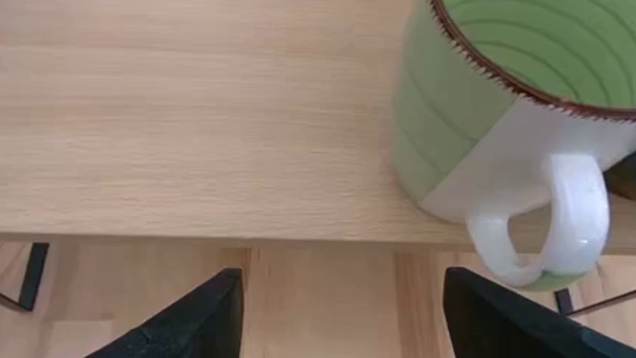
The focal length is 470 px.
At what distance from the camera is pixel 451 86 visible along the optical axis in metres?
0.14

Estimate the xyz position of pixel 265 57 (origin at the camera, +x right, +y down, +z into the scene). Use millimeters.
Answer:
(-28, -65, 257)

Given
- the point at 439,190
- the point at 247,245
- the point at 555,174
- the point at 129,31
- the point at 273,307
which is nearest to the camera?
the point at 555,174

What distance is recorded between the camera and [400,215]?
0.22 metres

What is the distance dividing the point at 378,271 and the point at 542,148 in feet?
0.77

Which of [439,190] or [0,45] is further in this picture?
[0,45]

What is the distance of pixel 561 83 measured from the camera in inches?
7.48

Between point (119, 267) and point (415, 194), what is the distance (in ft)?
0.76

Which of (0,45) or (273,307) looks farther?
(273,307)

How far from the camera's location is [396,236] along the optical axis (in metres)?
0.22

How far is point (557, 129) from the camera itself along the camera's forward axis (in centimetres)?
12.8

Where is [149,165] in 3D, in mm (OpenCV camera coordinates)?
(-79, -6, 220)

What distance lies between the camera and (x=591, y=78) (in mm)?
180

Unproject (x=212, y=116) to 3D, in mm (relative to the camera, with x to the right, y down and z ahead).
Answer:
(-53, -31, 236)

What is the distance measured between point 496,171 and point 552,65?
65mm

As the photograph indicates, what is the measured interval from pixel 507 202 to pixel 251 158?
0.12 metres

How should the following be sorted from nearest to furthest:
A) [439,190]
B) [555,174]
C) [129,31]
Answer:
1. [555,174]
2. [439,190]
3. [129,31]

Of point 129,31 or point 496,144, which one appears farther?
point 129,31

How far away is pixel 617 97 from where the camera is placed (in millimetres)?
171

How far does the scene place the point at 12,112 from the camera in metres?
0.22

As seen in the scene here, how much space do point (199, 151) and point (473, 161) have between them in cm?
12.9

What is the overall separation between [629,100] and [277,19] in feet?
0.59

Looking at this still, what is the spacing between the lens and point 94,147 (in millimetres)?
221
